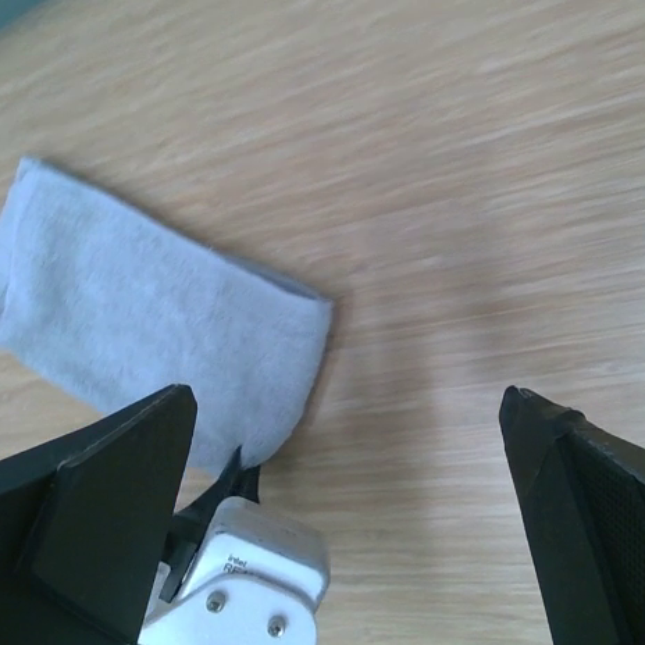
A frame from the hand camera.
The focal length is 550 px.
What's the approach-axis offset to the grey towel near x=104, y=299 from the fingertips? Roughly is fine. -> That'd be 15 cm.
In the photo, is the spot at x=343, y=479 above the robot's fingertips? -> No.
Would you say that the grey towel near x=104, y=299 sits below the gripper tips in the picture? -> No.
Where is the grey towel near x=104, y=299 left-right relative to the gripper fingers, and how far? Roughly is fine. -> Roughly 16 cm left for the grey towel near x=104, y=299.
